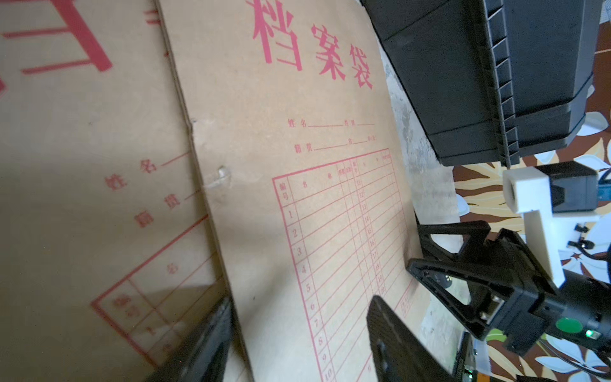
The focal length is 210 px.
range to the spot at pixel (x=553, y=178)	16 cm.
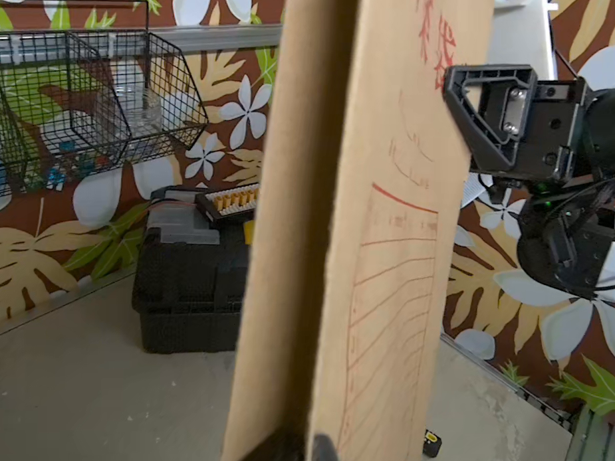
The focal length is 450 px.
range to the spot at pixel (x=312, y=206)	9 cm.
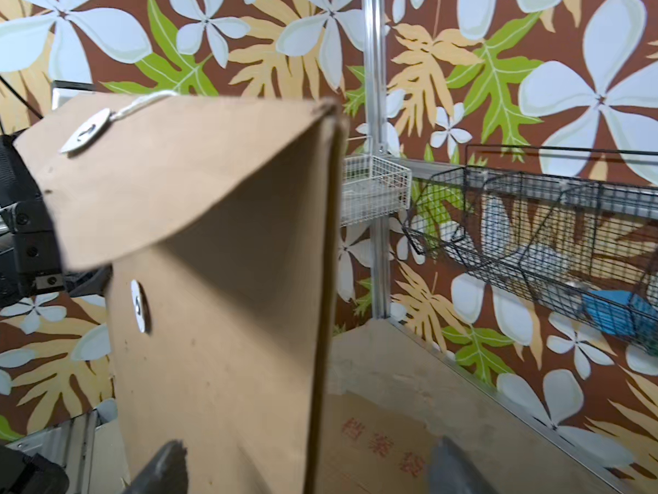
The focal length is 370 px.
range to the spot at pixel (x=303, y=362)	7 cm.
